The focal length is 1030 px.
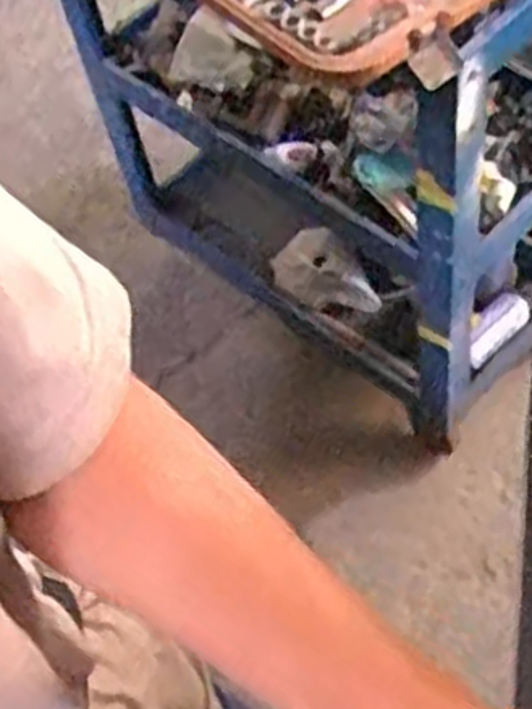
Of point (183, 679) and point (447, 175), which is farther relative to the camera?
point (447, 175)

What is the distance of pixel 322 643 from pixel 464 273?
3.034 feet

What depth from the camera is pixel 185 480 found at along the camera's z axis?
38.4 centimetres

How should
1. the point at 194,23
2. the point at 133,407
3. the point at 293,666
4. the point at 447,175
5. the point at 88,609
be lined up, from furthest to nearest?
the point at 194,23, the point at 447,175, the point at 88,609, the point at 133,407, the point at 293,666

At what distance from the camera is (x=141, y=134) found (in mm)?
1674

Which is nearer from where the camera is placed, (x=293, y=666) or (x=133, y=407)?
(x=293, y=666)

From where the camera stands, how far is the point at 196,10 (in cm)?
151.5

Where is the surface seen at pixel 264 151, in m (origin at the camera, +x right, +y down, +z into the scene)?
(0.001, -0.269, 1.397)

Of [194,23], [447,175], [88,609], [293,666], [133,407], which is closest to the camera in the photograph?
[293,666]

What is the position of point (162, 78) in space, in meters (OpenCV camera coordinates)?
(-0.142, -0.390, 1.519)

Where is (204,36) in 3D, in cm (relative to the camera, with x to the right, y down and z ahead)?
(-8.2, -44.7, 150.8)

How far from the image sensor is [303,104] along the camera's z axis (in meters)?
1.402

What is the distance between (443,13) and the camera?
919mm

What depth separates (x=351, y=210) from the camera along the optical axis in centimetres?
130.1

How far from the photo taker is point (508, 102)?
4.489ft

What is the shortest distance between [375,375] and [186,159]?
45.4 centimetres

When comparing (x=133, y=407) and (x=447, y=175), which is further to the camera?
(x=447, y=175)

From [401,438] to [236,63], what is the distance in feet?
2.037

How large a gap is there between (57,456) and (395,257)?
0.933 metres

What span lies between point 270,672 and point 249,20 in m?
0.760

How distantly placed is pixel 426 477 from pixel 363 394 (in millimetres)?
169

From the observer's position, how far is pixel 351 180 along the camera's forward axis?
1321 mm

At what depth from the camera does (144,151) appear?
1.682 meters
